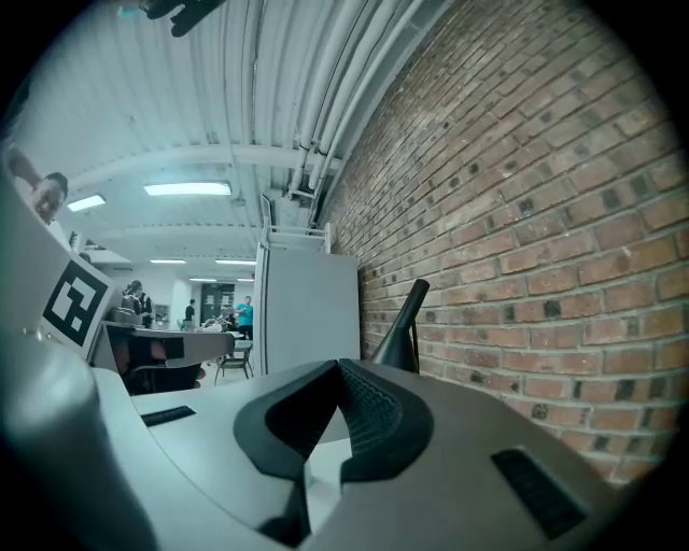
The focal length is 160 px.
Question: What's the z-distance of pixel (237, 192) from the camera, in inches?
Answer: 67.1

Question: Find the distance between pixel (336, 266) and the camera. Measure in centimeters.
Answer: 87.8

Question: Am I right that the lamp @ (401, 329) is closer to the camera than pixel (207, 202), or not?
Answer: Yes

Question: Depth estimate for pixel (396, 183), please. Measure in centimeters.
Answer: 69.1

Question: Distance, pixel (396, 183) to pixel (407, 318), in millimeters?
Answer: 640

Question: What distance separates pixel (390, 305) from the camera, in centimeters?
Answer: 73.0

